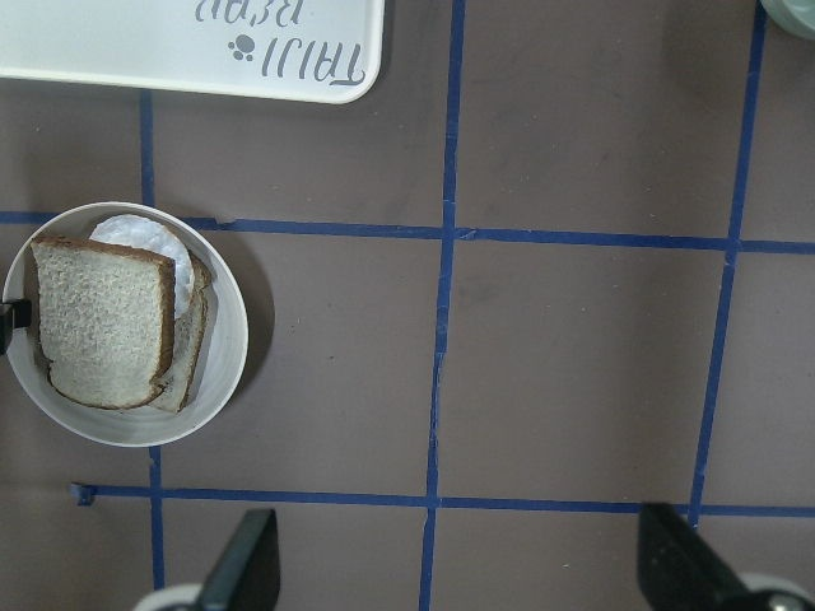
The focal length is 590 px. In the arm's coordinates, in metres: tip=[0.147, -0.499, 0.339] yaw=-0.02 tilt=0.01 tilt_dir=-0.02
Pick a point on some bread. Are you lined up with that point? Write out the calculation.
Bread: pixel (106, 293)
Where the gripper would land: (421, 329)
Error right in the picture ≈ -0.240 m
Error up in the picture ≈ 0.041 m
Picture right, in the arm's axes = (cos(yaw), sin(yaw)) = (cos(-0.02), sin(-0.02)) = (1.000, -0.020)
Picture up, in the arm's axes = (-sin(yaw), cos(yaw)) = (0.020, 1.000)
Move = error right × picture right + error up × picture up = -0.240 × (1.000, -0.020) + 0.041 × (0.020, 1.000) = (-0.239, 0.046) m
Target = tip + move = (0.147, -0.499) + (-0.239, 0.046) = (-0.092, -0.453) m
Length of the move = √((-0.239)² + 0.046²) = 0.243 m
Lined up (within 0.02 m)? 0.243 ≥ 0.02, so no
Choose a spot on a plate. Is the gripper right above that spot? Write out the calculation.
Plate: pixel (140, 427)
Where the gripper would land: (421, 329)
Error right in the picture ≈ -0.242 m
Error up in the picture ≈ -0.078 m
Picture right, in the arm's axes = (cos(yaw), sin(yaw)) = (cos(-0.02), sin(-0.02)) = (1.000, -0.020)
Picture up, in the arm's axes = (-sin(yaw), cos(yaw)) = (0.020, 1.000)
Move = error right × picture right + error up × picture up = -0.242 × (1.000, -0.020) + (-0.078) × (0.020, 1.000) = (-0.244, -0.073) m
Target = tip + move = (0.147, -0.499) + (-0.244, -0.073) = (-0.097, -0.572) m
Length of the move = √((-0.244)² + (-0.073)²) = 0.255 m
Lined up (within 0.02 m)? 0.255 ≥ 0.02, so no
